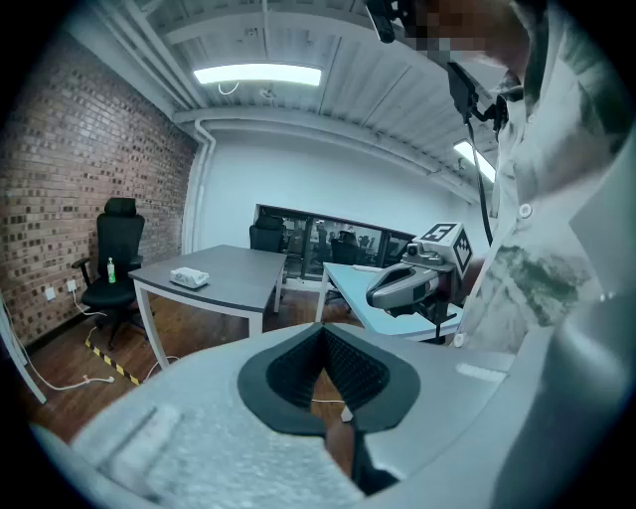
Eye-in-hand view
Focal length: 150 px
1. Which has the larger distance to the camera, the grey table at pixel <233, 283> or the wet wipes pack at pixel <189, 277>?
grey table
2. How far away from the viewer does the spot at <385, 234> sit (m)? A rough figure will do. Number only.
2.9
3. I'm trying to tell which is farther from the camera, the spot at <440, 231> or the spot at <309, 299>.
spot at <309, 299>
